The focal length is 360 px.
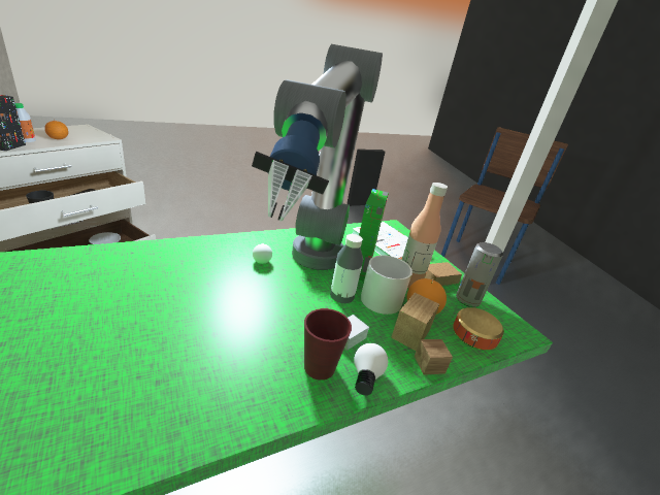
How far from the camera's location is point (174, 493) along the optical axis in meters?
1.018

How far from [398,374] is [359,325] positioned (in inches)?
4.03

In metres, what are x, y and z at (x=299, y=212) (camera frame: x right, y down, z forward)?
(-0.064, -0.073, 0.759)

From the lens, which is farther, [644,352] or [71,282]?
[644,352]

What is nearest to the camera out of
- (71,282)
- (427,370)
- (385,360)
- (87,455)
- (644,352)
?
(87,455)

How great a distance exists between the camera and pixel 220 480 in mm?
1065

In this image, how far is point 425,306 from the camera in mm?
634

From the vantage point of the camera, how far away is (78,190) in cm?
168.0

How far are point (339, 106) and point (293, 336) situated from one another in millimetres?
387

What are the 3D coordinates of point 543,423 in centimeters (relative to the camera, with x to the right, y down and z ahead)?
(84.4, 69.4, 141.7)

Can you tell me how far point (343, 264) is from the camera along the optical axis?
66.8cm

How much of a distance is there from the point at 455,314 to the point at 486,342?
10.4cm

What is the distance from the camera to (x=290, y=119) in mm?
546

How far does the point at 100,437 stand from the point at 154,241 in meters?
0.459

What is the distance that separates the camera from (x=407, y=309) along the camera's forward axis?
0.618 metres

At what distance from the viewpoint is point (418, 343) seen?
61.7 centimetres

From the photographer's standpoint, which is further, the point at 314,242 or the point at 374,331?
the point at 314,242
